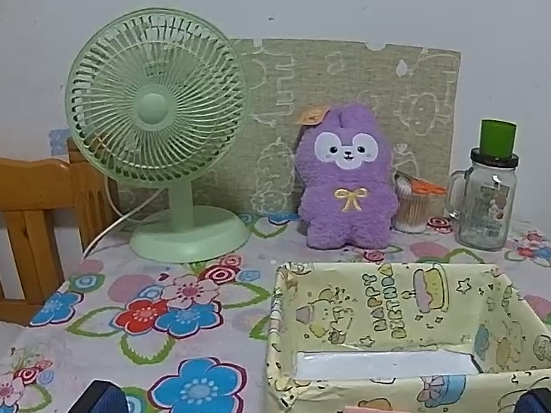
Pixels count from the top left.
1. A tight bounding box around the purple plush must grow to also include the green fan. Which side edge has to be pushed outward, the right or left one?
left
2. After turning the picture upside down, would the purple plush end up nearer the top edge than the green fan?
yes
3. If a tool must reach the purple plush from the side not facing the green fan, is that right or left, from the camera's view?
right
